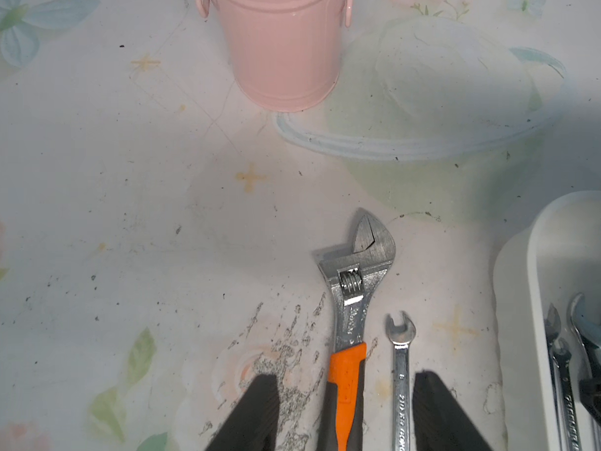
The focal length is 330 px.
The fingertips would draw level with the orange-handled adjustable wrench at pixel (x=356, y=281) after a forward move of 117 mm.
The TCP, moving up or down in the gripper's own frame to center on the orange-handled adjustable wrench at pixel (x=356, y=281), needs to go 71 mm down.
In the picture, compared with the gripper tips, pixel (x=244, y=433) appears lower.
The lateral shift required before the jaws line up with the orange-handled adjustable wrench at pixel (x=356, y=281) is 8 mm to the right.
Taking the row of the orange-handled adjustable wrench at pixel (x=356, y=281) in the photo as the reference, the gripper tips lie below it.
